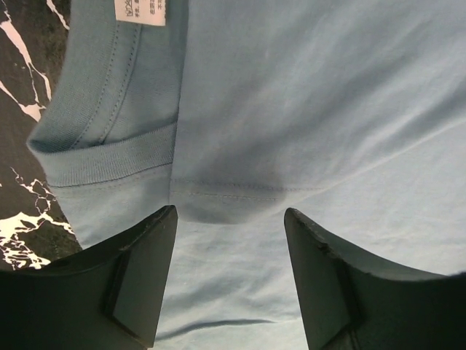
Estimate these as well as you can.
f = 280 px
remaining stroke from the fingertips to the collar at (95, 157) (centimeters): 2.1
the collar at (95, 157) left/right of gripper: left
